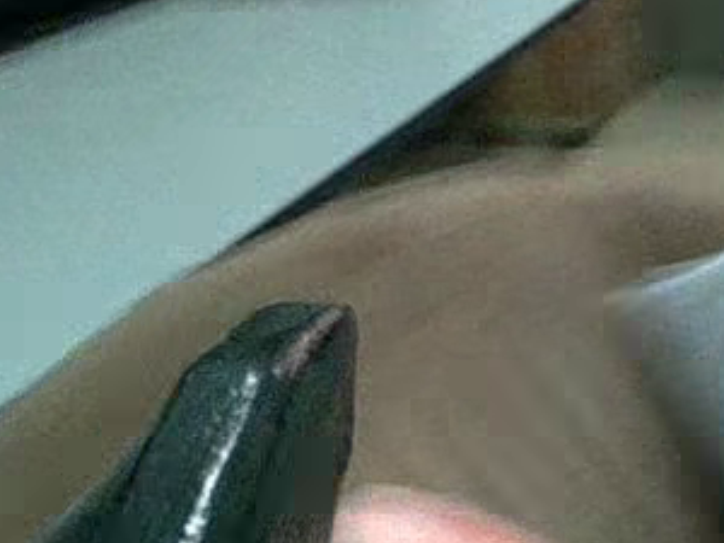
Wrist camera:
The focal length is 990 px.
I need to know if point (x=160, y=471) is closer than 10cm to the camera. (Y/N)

Y

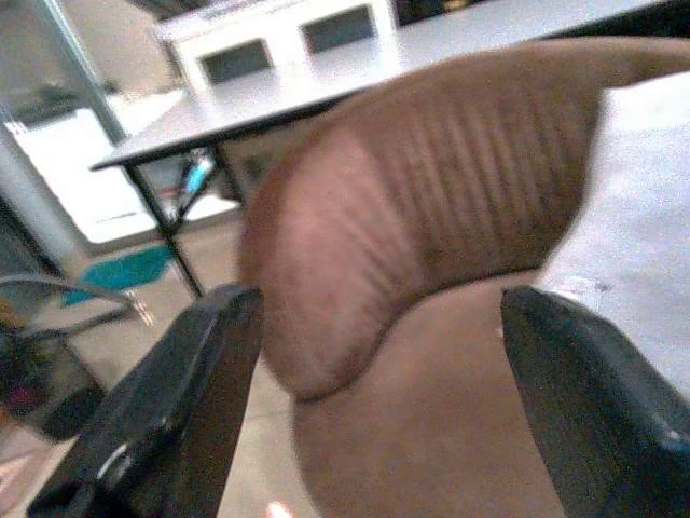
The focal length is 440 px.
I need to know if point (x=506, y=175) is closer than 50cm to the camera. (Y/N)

N

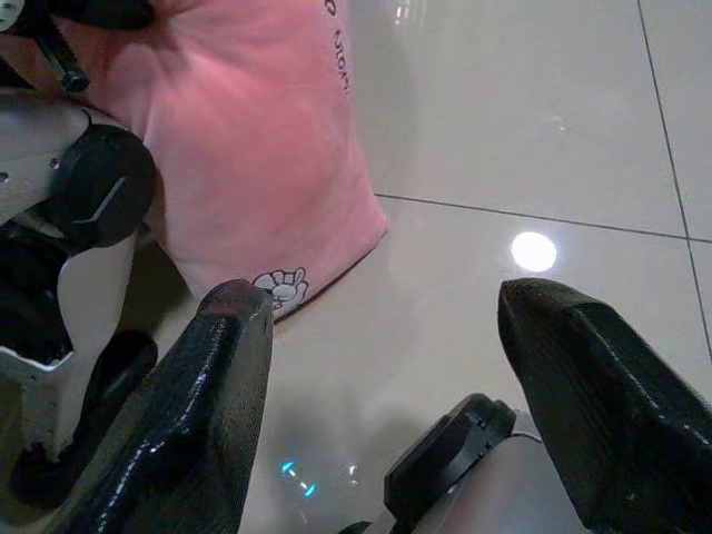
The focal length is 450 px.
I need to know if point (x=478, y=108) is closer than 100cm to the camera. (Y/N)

Y

